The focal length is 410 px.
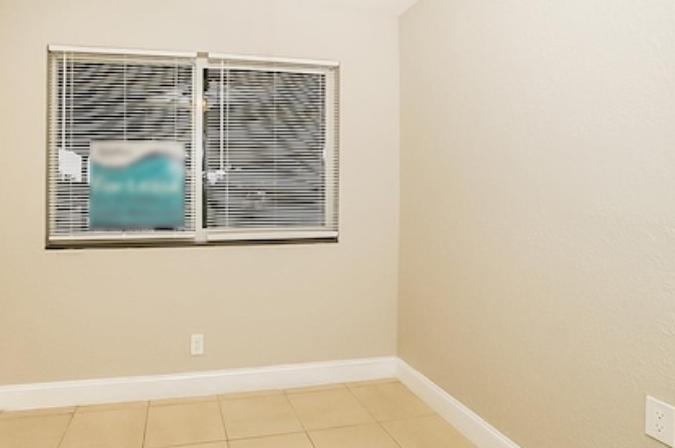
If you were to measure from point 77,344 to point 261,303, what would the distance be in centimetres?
113

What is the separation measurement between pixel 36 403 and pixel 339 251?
80.9 inches

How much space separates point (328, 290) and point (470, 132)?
4.01ft

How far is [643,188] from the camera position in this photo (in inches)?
58.2

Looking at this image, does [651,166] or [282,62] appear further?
[282,62]

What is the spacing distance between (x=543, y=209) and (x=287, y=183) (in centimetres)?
142

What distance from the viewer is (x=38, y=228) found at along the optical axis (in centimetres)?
207

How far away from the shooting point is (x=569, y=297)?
1689 mm

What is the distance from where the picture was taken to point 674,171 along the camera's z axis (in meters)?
1.41

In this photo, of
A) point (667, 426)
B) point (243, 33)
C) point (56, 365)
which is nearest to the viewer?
point (667, 426)

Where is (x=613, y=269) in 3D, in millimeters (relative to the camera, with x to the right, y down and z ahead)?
(901, 167, 1544)

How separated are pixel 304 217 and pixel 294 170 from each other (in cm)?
31

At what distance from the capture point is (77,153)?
2.18 meters

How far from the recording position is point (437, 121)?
249 centimetres

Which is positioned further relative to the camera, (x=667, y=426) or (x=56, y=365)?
(x=56, y=365)

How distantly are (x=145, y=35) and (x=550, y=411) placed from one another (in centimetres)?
277

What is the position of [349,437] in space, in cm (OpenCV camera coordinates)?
(5, 110, 203)

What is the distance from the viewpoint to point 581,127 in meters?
1.68

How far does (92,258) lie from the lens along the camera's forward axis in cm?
217

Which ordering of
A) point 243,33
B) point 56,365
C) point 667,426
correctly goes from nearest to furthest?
point 667,426, point 56,365, point 243,33

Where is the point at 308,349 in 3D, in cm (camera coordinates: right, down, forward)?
(-20, 84, 263)

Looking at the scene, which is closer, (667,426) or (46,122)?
(667,426)

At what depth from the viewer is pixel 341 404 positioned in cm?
238
